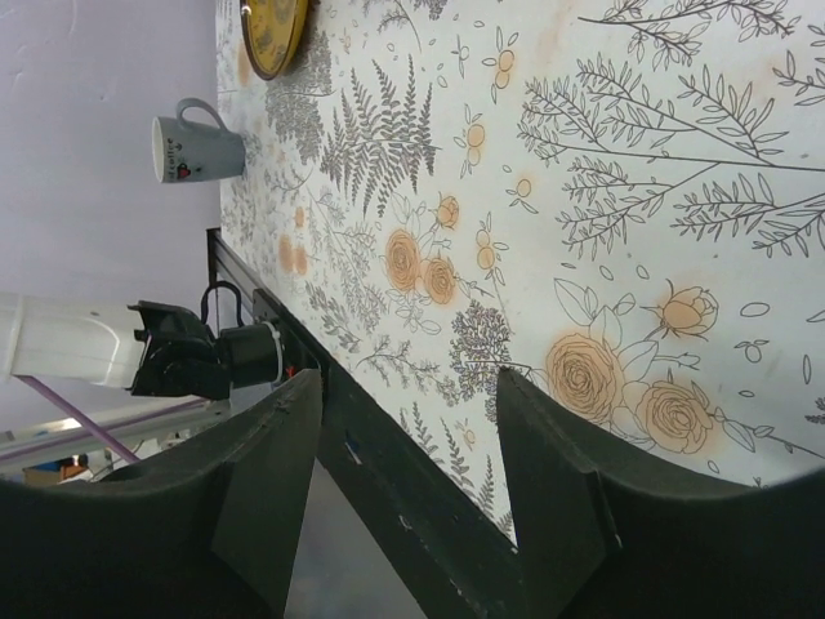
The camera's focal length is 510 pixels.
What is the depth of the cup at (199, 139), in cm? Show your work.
Physical span ~ 9.0 cm
Endpoints: (152, 144), (238, 135)
Span in the image = sqrt((238 - 152)**2 + (144 - 135)**2) = 86 px
Distance = focal length * physical span / span in the image = 510 * 9.0 / 86 = 53.4 cm
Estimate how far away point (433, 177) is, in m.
0.285
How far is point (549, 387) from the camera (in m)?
0.232
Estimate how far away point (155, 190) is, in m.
0.685
